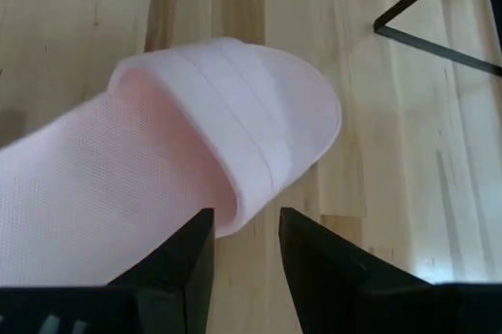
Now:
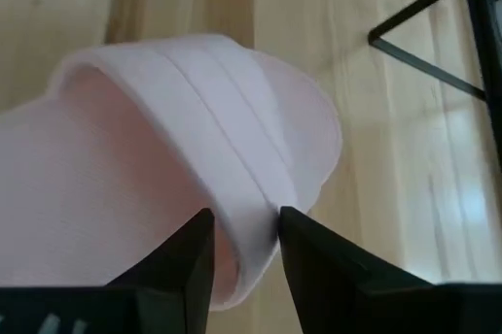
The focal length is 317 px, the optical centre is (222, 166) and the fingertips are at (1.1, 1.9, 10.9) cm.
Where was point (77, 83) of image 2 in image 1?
[126, 81]
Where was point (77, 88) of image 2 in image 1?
[127, 86]
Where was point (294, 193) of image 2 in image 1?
[290, 163]
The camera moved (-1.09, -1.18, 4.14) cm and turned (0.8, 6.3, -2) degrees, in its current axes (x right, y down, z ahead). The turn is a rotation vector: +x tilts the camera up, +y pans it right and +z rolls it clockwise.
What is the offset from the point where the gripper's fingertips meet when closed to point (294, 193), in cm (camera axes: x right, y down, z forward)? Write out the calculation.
In image 1: (290, 163)
Lens distortion: small
With the camera's turn undone = (290, 163) rotated by (-0.8, -6.3, 2) degrees = (254, 169)
Shift in x = 254 - 294 = -40 px
Pixels from centre = 254 - 222 = 32 px
Depth = (focal length * move right - pixels from centre * move ahead) / shift = (317 * (-1.09) - 32 * 4.14) / (-40) = (-345.53 - 132.48) / (-40) = -478.01 / (-40) = 12.0 cm
Right of the camera = (x - centre x) * depth / focal length = (294 - 222) * 12.0 / 317 = 2.7 cm
Down from the camera = (y - centre y) * depth / focal length = (193 - 166) * 12.0 / 317 = 1.0 cm
Offset = (right, down, depth) - fingertips = (2.7, 1.0, 12.0) - (1.1, 1.9, 10.9) = (1.6, -0.9, 1.1) cm
Between the fingers? maybe
